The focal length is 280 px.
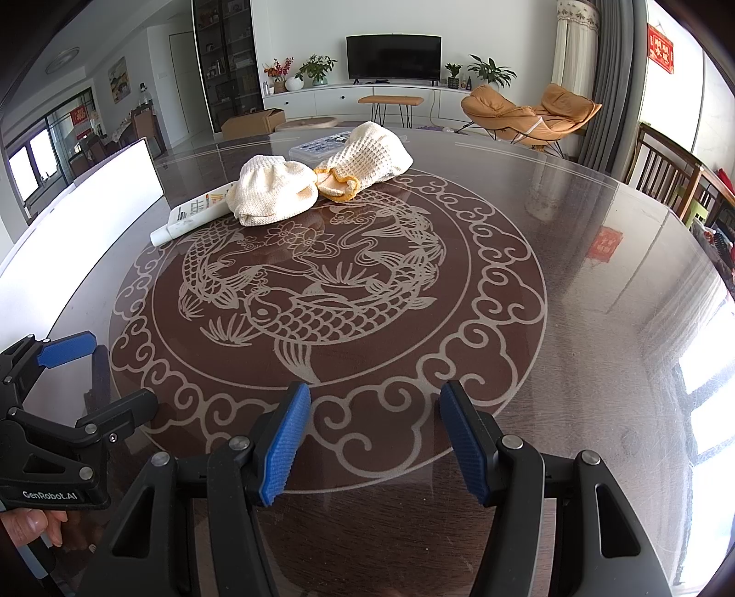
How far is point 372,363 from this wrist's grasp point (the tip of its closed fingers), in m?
0.016

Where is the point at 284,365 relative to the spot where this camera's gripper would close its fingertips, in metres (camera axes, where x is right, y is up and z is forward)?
(-0.047, 0.010, 0.010)

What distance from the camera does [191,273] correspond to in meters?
0.190

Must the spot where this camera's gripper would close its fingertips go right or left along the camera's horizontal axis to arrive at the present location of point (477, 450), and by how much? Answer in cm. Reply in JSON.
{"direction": "right", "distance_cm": 3.0}

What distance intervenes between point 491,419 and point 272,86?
3.434 meters

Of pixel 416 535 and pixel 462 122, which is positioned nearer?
pixel 416 535

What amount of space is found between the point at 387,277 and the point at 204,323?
0.121 meters

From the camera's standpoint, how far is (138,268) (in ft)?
0.666

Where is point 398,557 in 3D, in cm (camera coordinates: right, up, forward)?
(1.1, -9.6, 8.1)

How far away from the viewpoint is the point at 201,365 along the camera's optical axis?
139 mm

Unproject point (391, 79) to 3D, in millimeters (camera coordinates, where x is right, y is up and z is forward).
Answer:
(189, 2315, 2047)

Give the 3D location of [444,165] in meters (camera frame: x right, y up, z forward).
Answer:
(0.086, 0.179, 0.296)

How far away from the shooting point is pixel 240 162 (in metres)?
0.351

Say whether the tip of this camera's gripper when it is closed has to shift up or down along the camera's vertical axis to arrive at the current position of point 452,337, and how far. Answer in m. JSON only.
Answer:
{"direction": "up", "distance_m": 0.025}

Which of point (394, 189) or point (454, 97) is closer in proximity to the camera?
point (394, 189)

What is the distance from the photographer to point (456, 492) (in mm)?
98

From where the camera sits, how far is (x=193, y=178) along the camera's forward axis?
0.337 metres

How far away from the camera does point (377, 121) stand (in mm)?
2128

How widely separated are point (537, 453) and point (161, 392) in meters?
0.182

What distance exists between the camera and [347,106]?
2180 mm

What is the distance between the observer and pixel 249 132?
222.8 cm

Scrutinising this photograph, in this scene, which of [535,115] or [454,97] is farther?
[454,97]

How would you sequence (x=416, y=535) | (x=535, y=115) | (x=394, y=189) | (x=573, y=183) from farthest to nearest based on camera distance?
1. (x=535, y=115)
2. (x=573, y=183)
3. (x=394, y=189)
4. (x=416, y=535)

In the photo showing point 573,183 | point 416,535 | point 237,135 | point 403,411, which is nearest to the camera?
point 416,535

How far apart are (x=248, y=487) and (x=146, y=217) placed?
390 millimetres

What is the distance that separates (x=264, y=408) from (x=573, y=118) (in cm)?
214.5

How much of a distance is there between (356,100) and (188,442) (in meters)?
2.914
